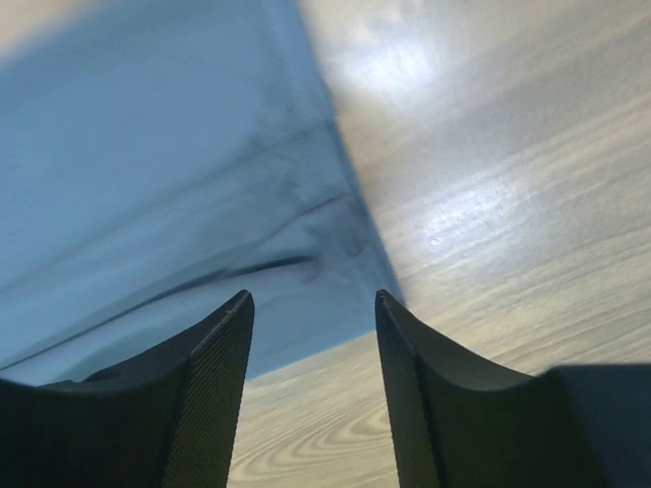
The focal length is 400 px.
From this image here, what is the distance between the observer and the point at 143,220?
8.94 inches

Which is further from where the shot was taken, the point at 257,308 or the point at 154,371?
the point at 257,308

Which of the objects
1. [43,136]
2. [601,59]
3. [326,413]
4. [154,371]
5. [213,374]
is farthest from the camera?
[326,413]

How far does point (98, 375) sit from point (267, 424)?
0.217m

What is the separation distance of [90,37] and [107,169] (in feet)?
0.217

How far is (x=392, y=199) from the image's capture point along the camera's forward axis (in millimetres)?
217

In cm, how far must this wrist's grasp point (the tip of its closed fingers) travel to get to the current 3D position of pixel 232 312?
3.7

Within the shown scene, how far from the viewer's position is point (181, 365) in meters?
0.081

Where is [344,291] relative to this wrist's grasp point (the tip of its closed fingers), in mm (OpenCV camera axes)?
(15, 7, 86)

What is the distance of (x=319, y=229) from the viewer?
0.224 meters

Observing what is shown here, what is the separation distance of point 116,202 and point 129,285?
0.165ft

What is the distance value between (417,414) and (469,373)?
0.016 metres

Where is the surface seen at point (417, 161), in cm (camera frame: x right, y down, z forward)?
(4.7, -4.5, 21.0)

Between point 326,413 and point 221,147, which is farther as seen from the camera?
point 326,413

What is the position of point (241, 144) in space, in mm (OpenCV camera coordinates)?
(-46, -54, 212)

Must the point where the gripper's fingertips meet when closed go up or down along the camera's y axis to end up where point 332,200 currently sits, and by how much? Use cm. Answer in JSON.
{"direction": "up", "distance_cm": 4.4}

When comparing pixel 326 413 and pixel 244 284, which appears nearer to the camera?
pixel 244 284

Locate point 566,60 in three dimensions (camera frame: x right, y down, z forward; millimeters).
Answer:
(115, -90, 191)

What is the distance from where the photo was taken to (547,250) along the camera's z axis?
221mm

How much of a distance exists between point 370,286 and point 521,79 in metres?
0.132

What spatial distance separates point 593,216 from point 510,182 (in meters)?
0.050

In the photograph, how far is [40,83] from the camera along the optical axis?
207mm

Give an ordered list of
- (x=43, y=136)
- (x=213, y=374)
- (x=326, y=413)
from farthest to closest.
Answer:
(x=326, y=413)
(x=43, y=136)
(x=213, y=374)

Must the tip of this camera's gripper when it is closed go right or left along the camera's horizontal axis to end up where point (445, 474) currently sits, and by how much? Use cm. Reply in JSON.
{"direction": "right", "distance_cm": 2.6}

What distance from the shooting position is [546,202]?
0.213 m

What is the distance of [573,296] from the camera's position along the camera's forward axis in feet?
0.751

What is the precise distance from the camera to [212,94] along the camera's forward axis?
0.204 meters
